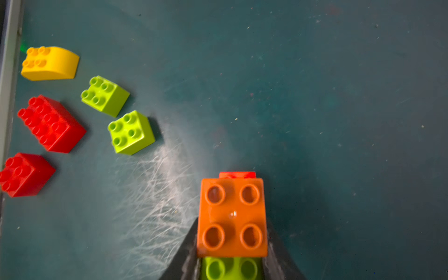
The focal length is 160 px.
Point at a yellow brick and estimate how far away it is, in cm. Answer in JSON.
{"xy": [50, 62], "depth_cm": 20.0}
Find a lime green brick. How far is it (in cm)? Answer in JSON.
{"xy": [105, 96], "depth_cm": 17.8}
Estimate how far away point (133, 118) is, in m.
0.164
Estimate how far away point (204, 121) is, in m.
0.177
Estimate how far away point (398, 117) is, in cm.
15.3
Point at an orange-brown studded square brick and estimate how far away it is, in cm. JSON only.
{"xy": [232, 231], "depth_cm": 6.8}
